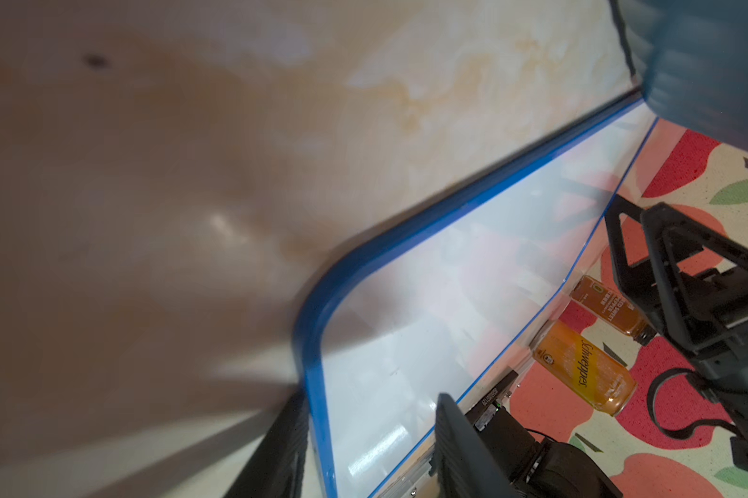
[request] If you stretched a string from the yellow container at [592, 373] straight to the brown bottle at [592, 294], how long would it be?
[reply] 0.118 meters
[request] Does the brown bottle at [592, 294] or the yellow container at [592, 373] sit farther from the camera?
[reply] the brown bottle
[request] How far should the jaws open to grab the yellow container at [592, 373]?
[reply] 0.062 meters
